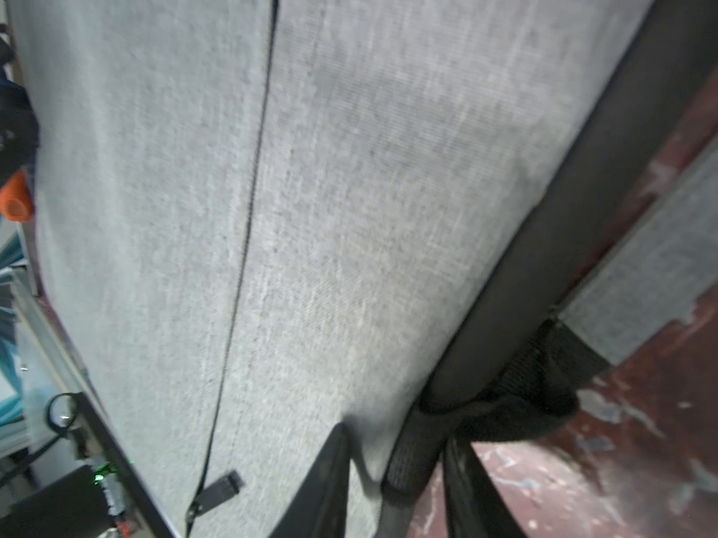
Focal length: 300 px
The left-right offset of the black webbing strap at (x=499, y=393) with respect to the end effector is 3.0 centimeters to the right.
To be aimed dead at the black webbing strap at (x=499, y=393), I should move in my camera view up.
